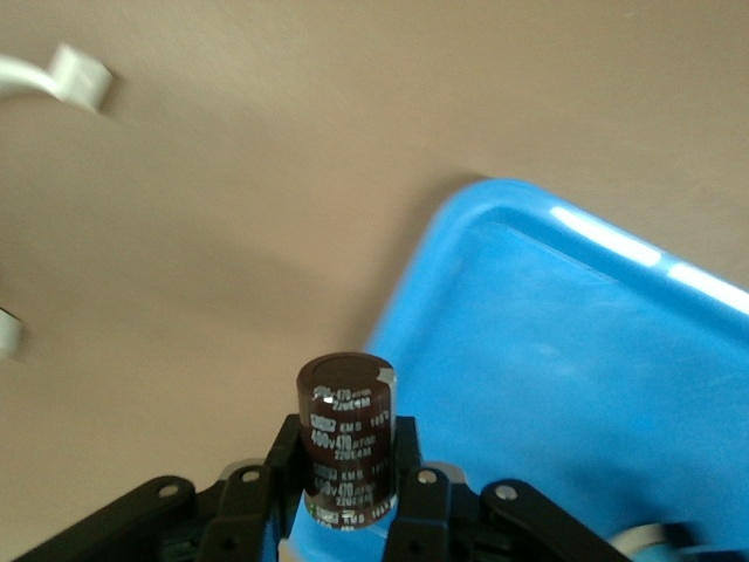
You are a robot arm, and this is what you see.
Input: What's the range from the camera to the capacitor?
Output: 127 millimetres.
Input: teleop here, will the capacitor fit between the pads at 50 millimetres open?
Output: Yes.
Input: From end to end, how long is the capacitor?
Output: 52 millimetres.
